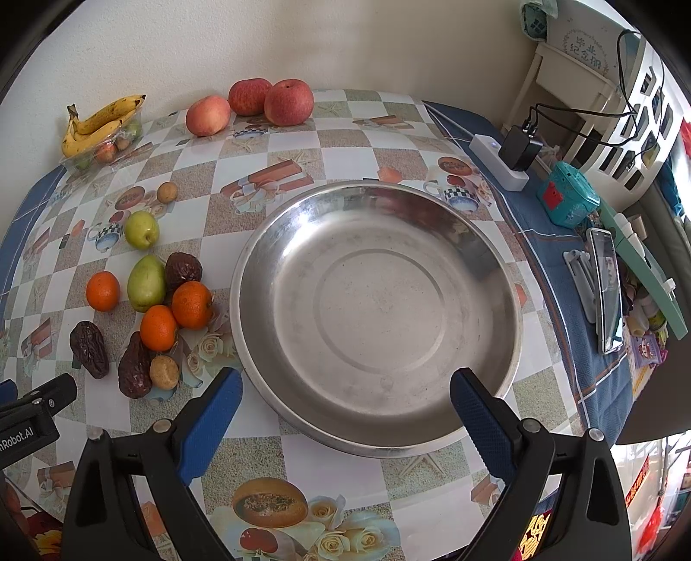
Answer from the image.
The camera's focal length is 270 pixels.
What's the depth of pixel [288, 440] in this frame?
about 160 mm

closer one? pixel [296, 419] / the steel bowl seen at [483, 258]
pixel [296, 419]

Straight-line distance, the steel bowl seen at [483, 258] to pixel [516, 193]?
about 207 mm

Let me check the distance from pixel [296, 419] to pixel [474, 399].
about 98 mm

